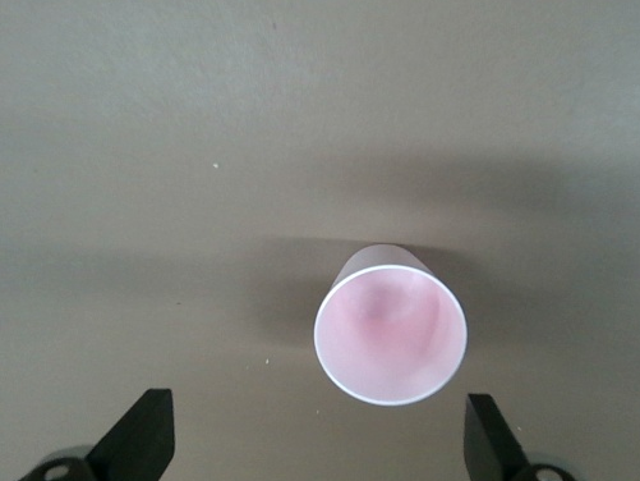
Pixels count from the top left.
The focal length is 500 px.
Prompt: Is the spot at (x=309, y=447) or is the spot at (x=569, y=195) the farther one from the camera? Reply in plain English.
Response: Seen from the camera, of the spot at (x=309, y=447) and the spot at (x=569, y=195) the further one is the spot at (x=309, y=447).

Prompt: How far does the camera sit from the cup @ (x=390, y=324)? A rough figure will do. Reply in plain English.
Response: The distance from the camera to the cup @ (x=390, y=324) is 32 centimeters.

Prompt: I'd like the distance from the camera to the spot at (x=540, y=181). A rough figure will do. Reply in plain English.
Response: Along the camera's viewing axis, the spot at (x=540, y=181) is 30 centimeters out.

